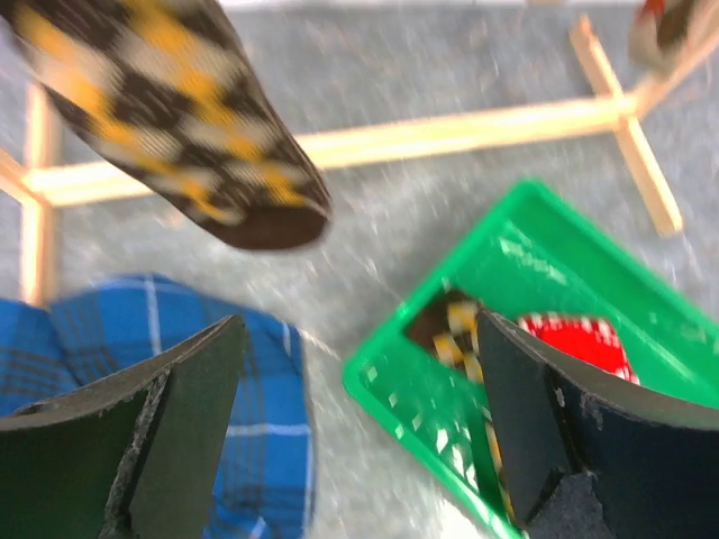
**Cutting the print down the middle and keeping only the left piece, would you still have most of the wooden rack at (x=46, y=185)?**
Yes

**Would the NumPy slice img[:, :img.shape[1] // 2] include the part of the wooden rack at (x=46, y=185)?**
Yes

